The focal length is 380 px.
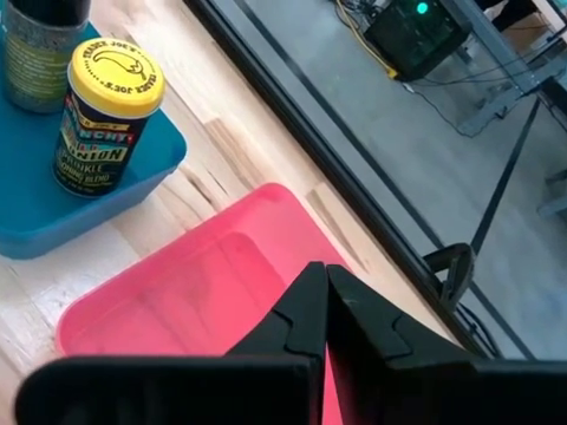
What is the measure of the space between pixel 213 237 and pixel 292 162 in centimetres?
14.3

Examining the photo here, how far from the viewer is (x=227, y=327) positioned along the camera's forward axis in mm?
300

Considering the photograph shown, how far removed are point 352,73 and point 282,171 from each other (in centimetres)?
214.7

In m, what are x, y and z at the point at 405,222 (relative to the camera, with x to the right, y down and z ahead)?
(0.624, 0.051, 1.946)

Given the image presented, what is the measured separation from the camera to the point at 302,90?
201.0 cm

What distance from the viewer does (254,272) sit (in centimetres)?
33.5

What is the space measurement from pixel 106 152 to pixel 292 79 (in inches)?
74.13

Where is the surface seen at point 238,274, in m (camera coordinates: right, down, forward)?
(-0.038, 0.052, 0.325)

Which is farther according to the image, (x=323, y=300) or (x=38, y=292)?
(x=38, y=292)

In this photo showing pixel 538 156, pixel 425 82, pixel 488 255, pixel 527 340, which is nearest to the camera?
pixel 527 340

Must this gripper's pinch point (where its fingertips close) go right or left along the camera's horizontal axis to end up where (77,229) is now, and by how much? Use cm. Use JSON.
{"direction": "left", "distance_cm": 14.4}

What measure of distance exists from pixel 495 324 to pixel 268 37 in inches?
76.02

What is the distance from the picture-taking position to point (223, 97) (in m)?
0.408

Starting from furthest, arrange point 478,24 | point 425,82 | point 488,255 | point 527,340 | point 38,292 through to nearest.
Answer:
point 425,82, point 478,24, point 488,255, point 527,340, point 38,292

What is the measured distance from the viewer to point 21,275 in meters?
0.243

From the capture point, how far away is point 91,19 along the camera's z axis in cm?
36.1

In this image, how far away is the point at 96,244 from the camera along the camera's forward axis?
10.81 inches

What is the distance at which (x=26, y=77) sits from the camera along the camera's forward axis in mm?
262

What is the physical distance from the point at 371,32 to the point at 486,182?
130.0cm

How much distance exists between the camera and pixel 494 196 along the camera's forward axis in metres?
2.620

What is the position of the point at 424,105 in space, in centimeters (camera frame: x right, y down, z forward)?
(99.1, -74.8, 267.2)

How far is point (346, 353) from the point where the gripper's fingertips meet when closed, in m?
0.031

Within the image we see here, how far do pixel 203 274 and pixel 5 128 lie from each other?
0.579 feet

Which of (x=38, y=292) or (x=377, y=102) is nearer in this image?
(x=38, y=292)

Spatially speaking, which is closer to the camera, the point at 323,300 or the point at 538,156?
the point at 323,300

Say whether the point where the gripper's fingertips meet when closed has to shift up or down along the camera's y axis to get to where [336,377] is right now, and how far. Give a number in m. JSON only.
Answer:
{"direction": "down", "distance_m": 0.019}

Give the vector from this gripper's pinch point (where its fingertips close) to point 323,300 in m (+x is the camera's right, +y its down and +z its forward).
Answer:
(-0.005, -0.001, -0.029)
